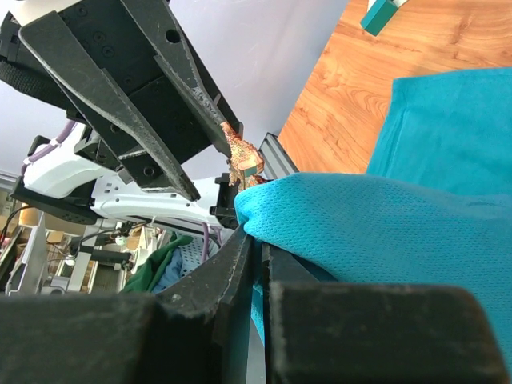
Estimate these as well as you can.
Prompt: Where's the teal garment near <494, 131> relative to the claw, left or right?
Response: Right.

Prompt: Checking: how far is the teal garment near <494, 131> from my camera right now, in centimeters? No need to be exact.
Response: 32 centimetres.

